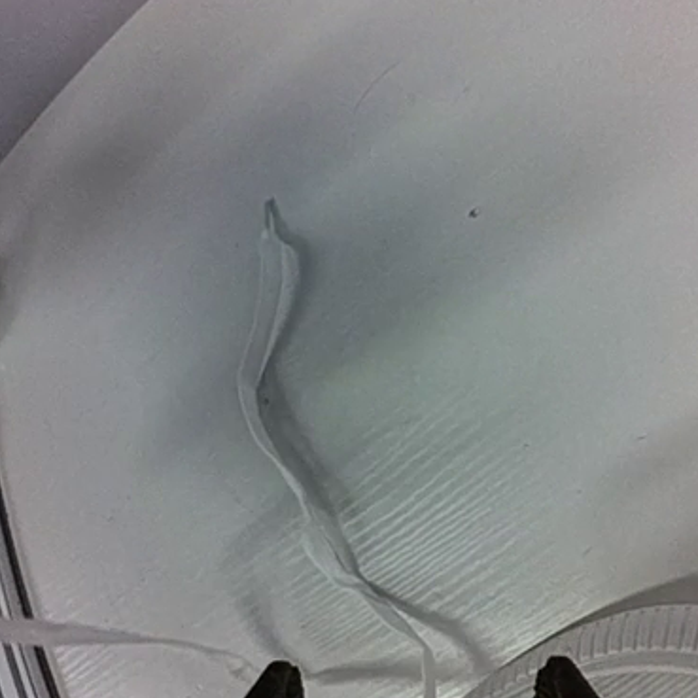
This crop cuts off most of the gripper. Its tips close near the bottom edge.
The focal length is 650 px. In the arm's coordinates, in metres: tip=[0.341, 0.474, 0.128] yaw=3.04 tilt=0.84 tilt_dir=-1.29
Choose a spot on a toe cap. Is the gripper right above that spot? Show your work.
Toe cap: at (691, 678)
Spot straight below the gripper: (574, 608)
Error right in the picture ~ 0.040 m
Error up in the picture ~ -0.017 m
Picture right, in the arm's axes = (cos(yaw), sin(yaw)) = (cos(3.04), sin(3.04)) = (-0.995, 0.101)
Picture up, in the arm's axes = (-sin(yaw), cos(yaw)) = (-0.101, -0.995)
Move = error right * picture right + error up * picture up = 0.040 * (-0.995, 0.101) + (-0.017) * (-0.101, -0.995) = (-0.038, 0.021) m
New position = tip + move = (0.341, 0.474) + (-0.038, 0.021) = (0.303, 0.495) m
Distance to move = sqrt((-0.038)**2 + 0.021**2) = 0.043 m
Lined up (within 0.02 m)? 0.043 >= 0.02, so no
